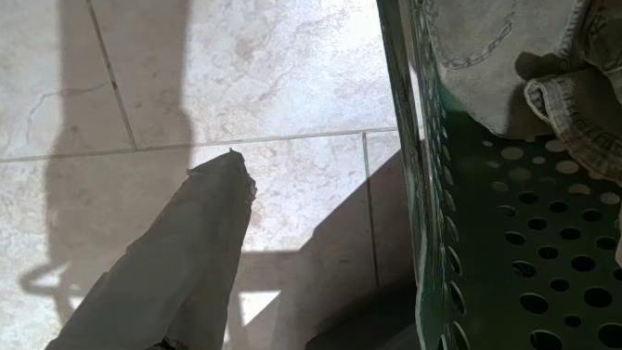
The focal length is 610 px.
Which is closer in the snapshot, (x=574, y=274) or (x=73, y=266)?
(x=574, y=274)

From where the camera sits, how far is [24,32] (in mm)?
533

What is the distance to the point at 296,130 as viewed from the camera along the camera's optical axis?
1.863ft

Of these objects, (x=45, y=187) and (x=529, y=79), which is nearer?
(x=529, y=79)

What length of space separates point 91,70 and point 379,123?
0.254 metres

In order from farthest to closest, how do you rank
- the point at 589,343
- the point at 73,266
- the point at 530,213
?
the point at 73,266 → the point at 530,213 → the point at 589,343

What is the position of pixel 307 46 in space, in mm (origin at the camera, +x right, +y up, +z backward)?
(-2, 110, -530)

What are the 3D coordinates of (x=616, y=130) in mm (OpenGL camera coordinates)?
(206, 31, -386)

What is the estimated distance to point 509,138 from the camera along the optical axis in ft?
1.555

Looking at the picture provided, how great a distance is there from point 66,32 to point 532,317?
43.5 centimetres

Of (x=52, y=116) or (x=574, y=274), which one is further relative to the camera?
(x=52, y=116)

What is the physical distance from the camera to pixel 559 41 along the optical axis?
44.6cm

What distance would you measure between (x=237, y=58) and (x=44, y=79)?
0.546 feet

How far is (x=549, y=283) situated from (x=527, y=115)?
0.169 metres

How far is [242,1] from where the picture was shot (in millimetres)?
515

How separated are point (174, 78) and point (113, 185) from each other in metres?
0.128

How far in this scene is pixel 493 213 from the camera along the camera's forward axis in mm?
401

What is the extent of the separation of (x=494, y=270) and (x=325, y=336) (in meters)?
0.322

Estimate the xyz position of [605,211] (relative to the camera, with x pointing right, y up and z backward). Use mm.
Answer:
(201, -24, -389)

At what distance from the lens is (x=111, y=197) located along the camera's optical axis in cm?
60.7

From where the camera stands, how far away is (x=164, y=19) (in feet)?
1.720

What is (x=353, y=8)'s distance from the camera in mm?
512

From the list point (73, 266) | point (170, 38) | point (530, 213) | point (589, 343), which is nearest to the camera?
point (589, 343)
